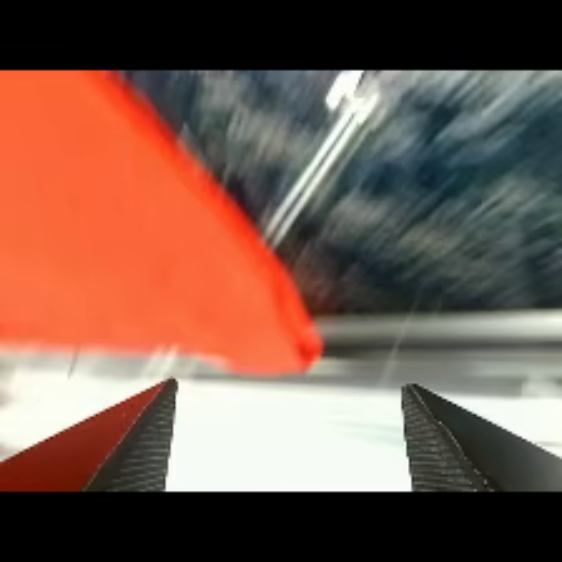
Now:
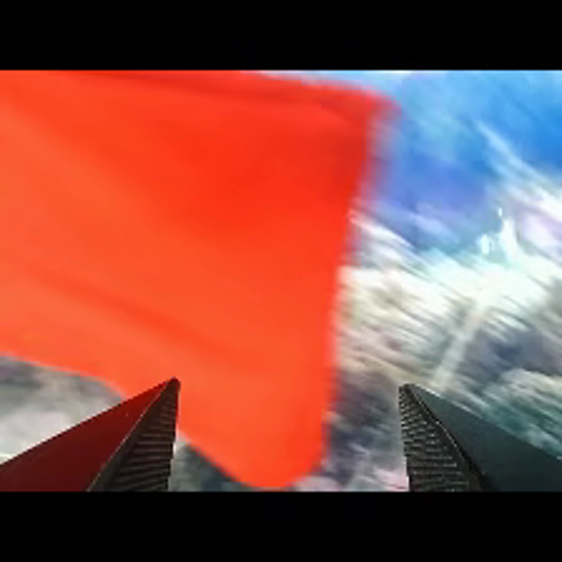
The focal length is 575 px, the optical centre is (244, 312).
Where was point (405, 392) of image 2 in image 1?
on the gripper
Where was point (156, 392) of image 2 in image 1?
on the gripper
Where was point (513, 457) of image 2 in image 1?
on the gripper
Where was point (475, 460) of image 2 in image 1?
on the gripper
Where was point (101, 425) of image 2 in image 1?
on the gripper
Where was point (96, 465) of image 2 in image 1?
on the gripper
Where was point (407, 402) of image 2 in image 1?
on the gripper
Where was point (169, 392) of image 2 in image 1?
on the gripper
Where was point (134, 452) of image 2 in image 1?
on the gripper
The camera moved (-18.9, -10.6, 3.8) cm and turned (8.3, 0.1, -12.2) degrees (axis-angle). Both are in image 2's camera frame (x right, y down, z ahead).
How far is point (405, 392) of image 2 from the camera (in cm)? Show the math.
Same point in image 1: it moves with the camera, so can't triangulate
Depth ≈ 16.4 cm
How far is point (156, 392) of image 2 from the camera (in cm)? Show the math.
Same point in image 1: it moves with the camera, so can't triangulate
Depth ≈ 15.3 cm
